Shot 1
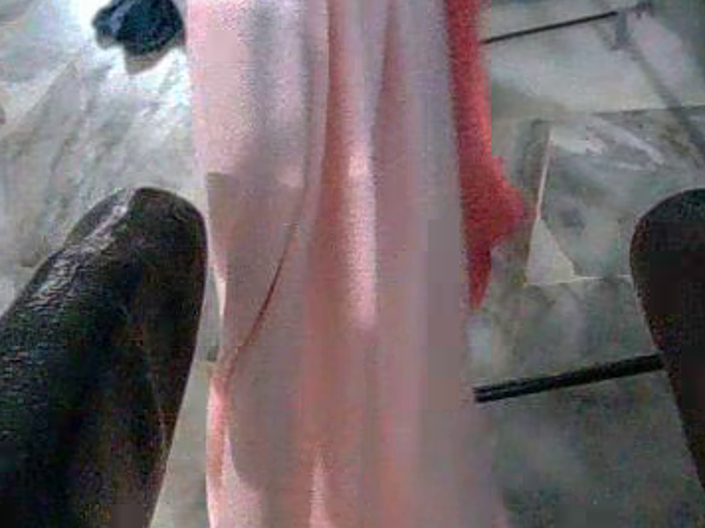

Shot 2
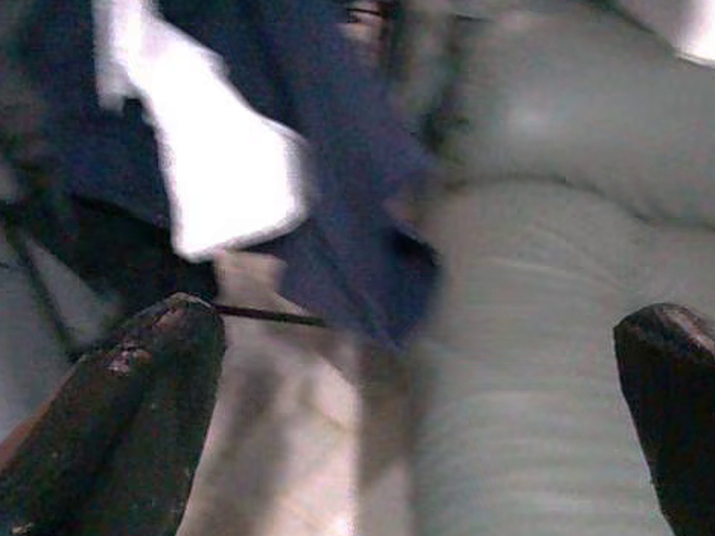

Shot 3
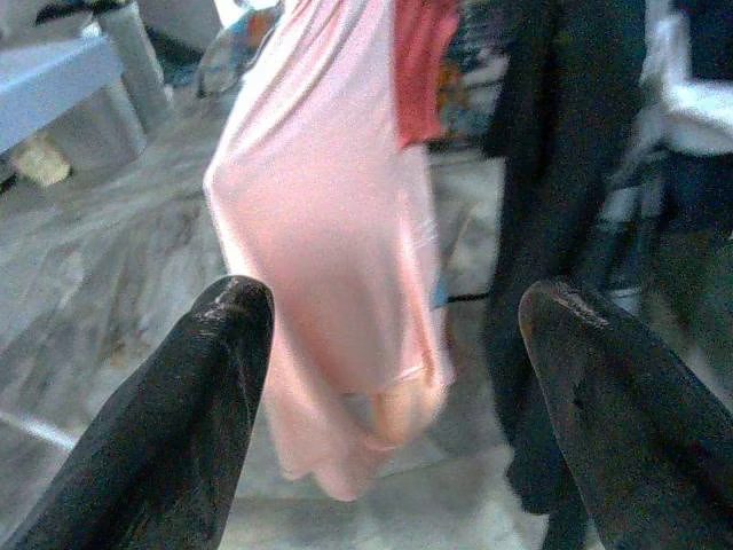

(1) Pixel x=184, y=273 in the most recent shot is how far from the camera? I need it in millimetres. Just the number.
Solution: 1250
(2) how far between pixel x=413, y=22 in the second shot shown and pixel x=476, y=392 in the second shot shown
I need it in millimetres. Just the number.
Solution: 590
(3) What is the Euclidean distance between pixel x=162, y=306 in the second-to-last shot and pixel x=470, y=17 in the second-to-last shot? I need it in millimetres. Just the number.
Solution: 860
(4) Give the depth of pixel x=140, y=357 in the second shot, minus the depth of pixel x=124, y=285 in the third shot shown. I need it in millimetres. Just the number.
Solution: -1177
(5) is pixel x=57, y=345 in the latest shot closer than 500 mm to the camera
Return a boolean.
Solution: false
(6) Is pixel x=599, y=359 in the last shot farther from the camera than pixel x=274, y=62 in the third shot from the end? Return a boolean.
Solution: false
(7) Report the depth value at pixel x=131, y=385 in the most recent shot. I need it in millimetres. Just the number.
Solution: 64
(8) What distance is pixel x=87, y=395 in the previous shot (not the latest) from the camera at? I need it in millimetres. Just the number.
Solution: 69
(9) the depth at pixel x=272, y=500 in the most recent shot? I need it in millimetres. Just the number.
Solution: 787
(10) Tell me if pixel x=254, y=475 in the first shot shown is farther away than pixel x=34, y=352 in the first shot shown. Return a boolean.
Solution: true
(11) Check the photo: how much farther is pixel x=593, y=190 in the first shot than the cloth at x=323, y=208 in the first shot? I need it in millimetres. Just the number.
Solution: 819
